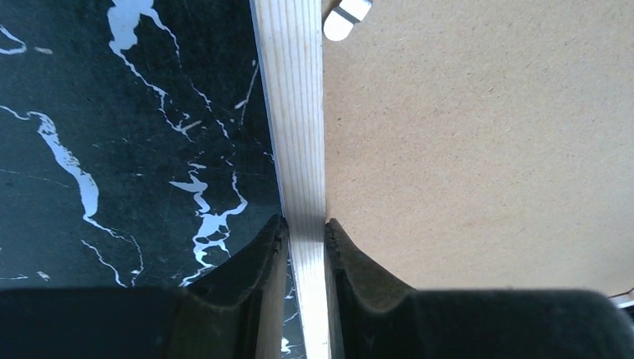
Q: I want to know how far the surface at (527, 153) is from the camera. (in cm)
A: 14.8 cm
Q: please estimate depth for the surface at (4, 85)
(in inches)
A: 3.8 in
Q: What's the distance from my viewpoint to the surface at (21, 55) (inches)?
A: 3.6 in
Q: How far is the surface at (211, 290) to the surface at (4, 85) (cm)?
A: 8.3 cm
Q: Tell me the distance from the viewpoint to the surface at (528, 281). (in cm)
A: 24.2 cm
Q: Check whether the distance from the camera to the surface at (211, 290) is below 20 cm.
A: yep
